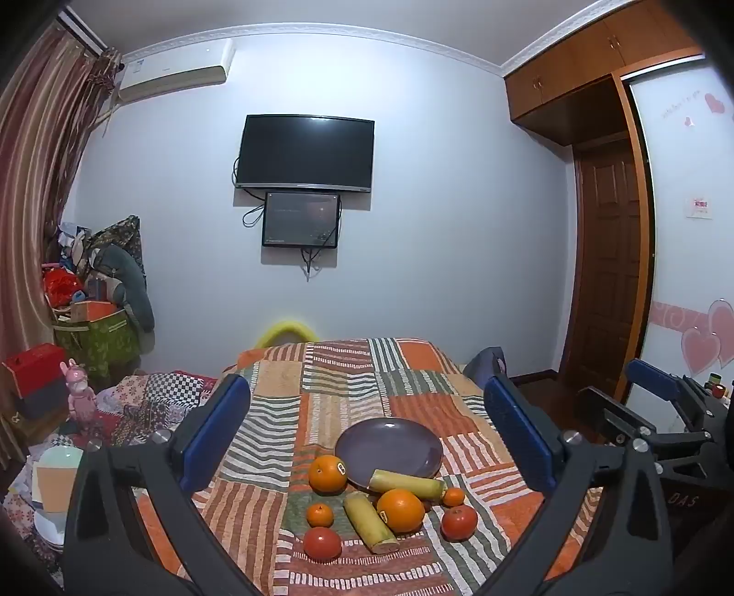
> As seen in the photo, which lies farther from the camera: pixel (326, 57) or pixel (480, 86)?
pixel (480, 86)
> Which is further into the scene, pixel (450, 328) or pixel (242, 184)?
pixel (450, 328)
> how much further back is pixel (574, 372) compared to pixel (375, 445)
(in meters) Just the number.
1.32
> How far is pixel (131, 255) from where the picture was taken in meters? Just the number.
1.20
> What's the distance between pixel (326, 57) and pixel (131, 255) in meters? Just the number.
1.69
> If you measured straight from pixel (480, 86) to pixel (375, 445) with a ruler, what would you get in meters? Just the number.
2.26
